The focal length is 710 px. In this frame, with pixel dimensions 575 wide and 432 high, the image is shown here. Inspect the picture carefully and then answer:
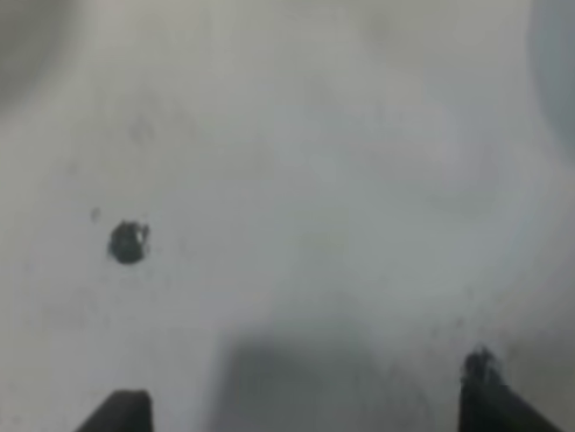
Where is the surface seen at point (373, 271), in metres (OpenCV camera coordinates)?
(0.019, 0.012, 0.158)

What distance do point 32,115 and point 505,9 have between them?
0.117m

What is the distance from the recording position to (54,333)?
6.22 inches

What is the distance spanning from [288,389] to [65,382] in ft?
0.160

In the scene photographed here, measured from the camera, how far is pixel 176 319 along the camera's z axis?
15.7 centimetres

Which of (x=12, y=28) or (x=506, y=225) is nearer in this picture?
(x=506, y=225)

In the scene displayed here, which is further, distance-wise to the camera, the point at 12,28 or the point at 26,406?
the point at 12,28

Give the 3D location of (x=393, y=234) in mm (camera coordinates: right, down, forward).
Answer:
(24, 4, 160)

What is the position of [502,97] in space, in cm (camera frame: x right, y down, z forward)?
(5.0, -2.7, 16.8)

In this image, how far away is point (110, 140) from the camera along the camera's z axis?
6.73 inches

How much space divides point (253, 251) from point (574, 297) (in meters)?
0.070

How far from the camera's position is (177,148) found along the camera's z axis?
16.9 centimetres

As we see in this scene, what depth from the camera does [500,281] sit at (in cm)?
15.6

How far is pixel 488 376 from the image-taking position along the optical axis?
0.150m

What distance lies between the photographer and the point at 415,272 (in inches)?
6.20

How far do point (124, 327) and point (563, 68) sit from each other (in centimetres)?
11.7

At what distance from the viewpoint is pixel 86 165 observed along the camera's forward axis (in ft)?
0.556

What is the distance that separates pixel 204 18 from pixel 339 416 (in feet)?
0.332

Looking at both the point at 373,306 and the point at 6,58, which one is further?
the point at 6,58

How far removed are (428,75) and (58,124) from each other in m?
0.089

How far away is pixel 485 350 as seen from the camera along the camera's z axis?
15.2 centimetres
